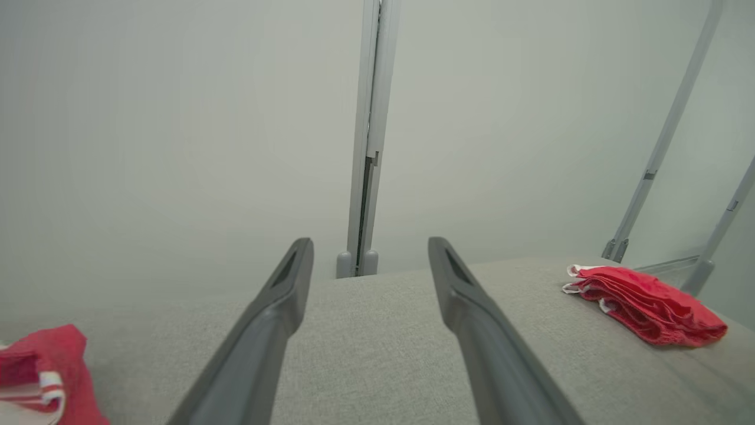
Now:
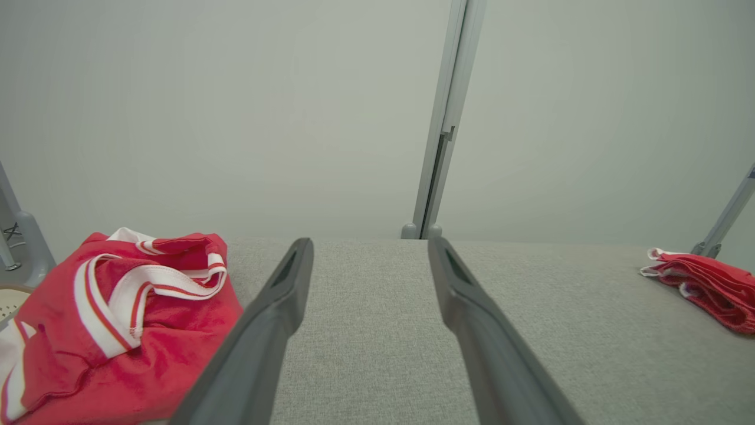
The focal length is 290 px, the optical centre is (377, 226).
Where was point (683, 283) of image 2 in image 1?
[602, 299]
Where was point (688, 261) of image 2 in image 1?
[603, 277]
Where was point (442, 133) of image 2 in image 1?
[367, 157]
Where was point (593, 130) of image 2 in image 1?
[510, 148]
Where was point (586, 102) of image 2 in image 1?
[501, 122]
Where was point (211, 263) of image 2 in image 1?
[44, 384]
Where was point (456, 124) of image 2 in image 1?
[380, 148]
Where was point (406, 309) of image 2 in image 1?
[325, 382]
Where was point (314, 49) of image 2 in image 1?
[217, 74]
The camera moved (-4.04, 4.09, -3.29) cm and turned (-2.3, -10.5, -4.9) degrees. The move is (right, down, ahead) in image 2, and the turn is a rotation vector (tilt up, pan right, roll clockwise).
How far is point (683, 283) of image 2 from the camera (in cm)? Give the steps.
In image 1: (602, 299)
Lens distortion: too large to triangulate
Depth ≈ 38.1 cm
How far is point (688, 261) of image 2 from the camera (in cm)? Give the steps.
In image 1: (603, 277)
Lens distortion: too large to triangulate
Depth ≈ 37.4 cm
